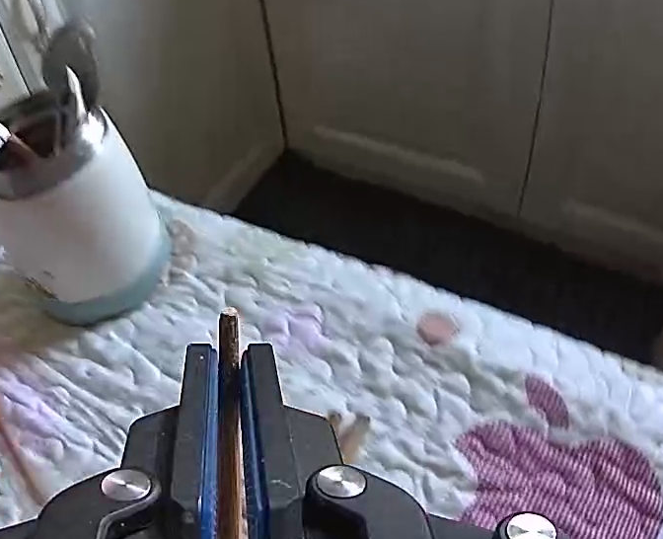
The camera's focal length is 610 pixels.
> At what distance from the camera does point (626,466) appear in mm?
292 mm
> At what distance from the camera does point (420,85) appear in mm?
901 mm
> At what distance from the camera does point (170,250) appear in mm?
410 mm
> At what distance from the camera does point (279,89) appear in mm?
1053 mm
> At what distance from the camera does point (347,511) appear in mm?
79 mm
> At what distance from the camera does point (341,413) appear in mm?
330 mm
